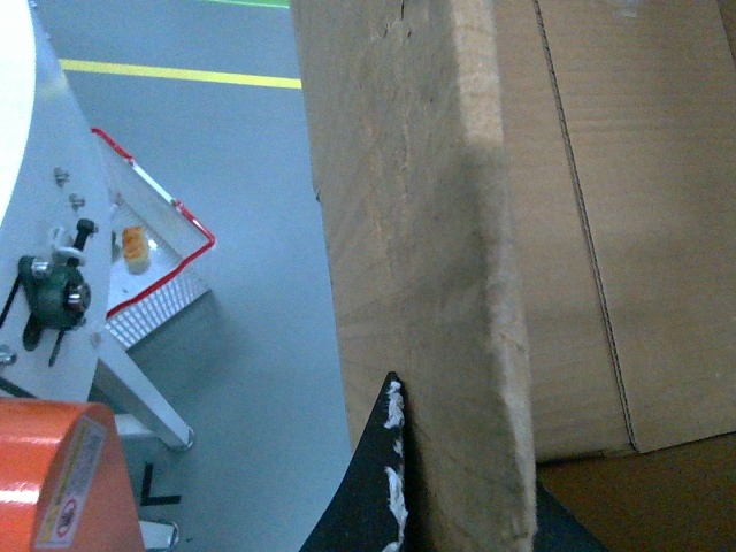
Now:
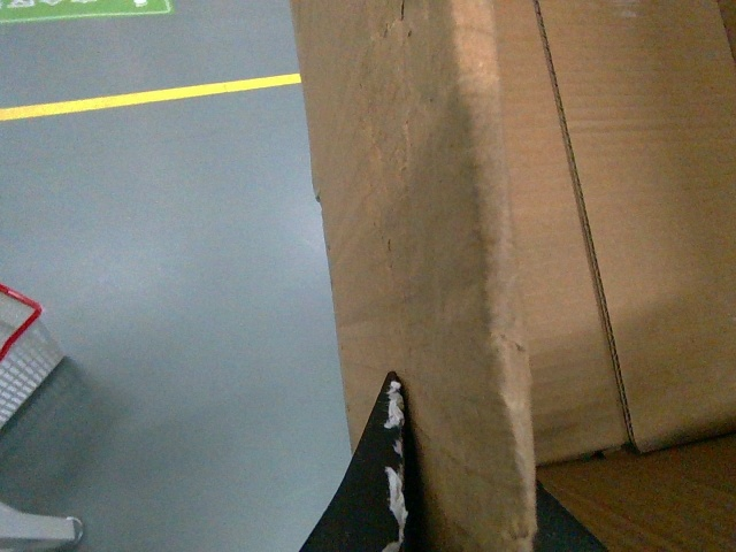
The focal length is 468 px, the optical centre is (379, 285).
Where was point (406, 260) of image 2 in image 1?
moved
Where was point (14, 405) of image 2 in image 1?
[155, 320]
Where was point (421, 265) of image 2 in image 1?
moved
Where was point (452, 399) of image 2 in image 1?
on the gripper
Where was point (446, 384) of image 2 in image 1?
on the gripper
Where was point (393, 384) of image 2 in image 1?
on the gripper
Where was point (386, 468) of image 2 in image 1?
on the gripper
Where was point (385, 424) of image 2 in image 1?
on the gripper
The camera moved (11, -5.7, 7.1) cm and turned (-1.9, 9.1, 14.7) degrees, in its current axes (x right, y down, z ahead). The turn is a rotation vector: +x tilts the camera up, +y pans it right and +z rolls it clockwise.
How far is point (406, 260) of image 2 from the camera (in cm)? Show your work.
Same point in image 1: it moved, so can't triangulate
Estimated depth ≈ 8.3 cm
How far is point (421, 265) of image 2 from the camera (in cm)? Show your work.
Same point in image 1: it moved, so can't triangulate
Estimated depth ≈ 7.5 cm
